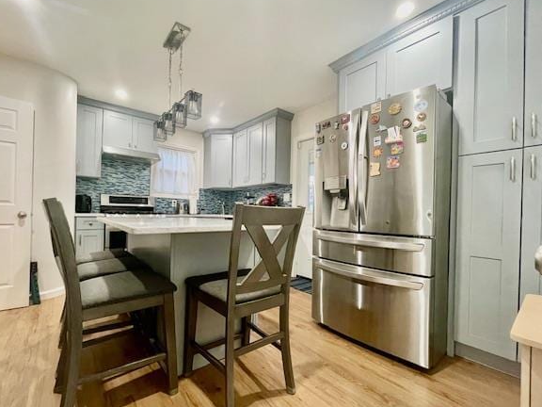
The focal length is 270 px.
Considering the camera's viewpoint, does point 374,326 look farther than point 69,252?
Yes

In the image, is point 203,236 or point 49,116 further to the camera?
point 49,116

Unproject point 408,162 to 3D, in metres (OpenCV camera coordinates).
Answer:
(0.89, -0.26, 1.78)

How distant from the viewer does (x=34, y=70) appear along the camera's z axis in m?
2.68

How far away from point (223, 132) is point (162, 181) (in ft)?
4.45

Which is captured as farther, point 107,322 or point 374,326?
point 107,322

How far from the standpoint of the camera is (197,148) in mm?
4923

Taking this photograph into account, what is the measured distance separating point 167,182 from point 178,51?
8.14 feet

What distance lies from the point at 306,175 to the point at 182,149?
2352 mm

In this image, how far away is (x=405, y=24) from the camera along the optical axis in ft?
7.06

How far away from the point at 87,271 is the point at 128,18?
6.35 feet

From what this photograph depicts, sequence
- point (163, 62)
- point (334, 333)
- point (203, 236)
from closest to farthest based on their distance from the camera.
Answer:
point (203, 236), point (334, 333), point (163, 62)

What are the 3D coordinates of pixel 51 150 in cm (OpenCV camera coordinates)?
(-233, -56, 277)

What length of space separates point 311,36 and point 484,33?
1190 mm

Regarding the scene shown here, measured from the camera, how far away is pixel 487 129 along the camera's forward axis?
176 cm

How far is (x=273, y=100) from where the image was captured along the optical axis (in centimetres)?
360

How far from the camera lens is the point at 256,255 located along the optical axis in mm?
1905

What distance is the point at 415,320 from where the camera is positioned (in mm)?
1686

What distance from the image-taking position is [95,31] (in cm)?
224

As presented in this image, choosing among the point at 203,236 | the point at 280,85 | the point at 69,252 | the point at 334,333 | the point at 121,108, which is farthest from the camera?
the point at 121,108

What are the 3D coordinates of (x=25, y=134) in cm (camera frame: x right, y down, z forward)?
(-234, -66, 249)

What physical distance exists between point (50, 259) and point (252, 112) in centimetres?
312

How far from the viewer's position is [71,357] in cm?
105
